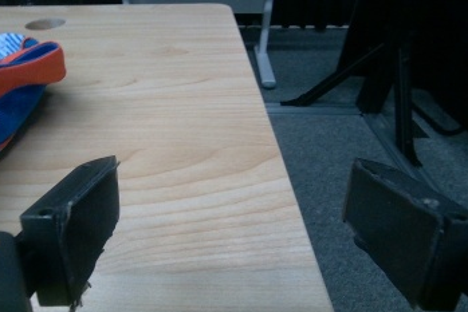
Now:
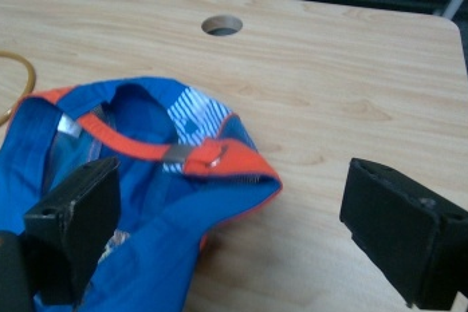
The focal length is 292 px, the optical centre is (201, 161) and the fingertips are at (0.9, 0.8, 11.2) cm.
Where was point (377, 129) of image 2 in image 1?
[178, 58]
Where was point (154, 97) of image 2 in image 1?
out of view
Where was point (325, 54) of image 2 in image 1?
[136, 28]
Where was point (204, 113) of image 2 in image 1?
[5, 46]
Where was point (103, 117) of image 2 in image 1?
out of view
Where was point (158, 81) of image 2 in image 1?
out of view
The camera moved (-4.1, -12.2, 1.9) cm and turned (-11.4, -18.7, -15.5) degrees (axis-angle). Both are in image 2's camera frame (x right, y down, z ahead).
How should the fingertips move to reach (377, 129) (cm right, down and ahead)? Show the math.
Same point in image 1: (178, 58)
Lens distortion: small
Without the rotation = (178, 58) rotated by (11.4, 18.7, 15.5) degrees = (319, -9)
Parallax in y = -9 - 129 = -138 px
Pixels from centre = -9 - 161 = -170 px
Depth = (focal length * move down - pixels from centre * move ahead) / parallax = (292 * (-12.2) - (-170) * 1.9) / (-138) = (-3562.4 - (-323)) / (-138) = -3239.4 / (-138) = 23.5 cm
Right of the camera = (x - centre x) * depth / focal length = (377 - 201) * 23.5 / 292 = 14.2 cm
Down from the camera = (y - centre y) * depth / focal length = (129 - 161) * 23.5 / 292 = -2.6 cm
Offset = (right, down, depth) - fingertips = (14.2, -2.6, 23.5) - (0.9, 0.8, 11.2) = (13.3, -3.4, 12.3) cm
Is that point where the fingertips would close? no
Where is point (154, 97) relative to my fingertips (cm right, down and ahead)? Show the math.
Same point in image 1: out of view, so can't triangulate
Estimated depth: about 22.4 cm
Right of the camera = (x - centre x) * depth / focal length = (154 - 201) * 22.4 / 292 = -3.6 cm
Down from the camera = (y - centre y) * depth / focal length = (97 - 161) * 22.4 / 292 = -4.9 cm
Offset = (right, down, depth) - fingertips = (-3.6, -4.9, 22.4) - (0.9, 0.8, 11.2) = (-4.5, -5.7, 11.2) cm
Is that point where the fingertips would close? no
